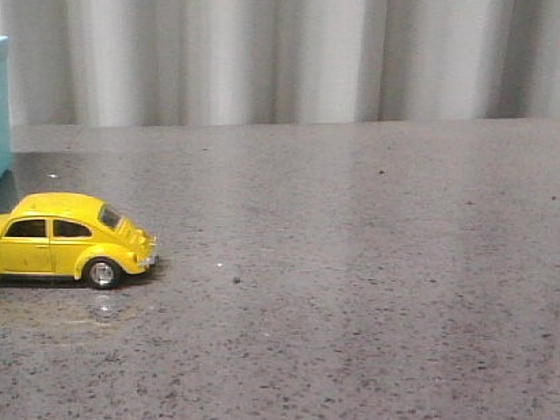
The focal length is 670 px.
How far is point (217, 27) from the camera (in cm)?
68.9
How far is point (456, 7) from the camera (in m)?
0.697
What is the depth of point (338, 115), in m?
0.717
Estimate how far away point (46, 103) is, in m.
0.756
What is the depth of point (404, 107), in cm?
77.6
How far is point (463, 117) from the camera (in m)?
0.715
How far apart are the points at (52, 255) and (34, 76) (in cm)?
47.3
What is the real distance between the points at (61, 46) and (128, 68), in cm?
11.5
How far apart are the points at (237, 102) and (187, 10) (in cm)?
13.8
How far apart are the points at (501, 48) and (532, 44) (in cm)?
4.1
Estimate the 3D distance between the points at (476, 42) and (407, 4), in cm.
9.7
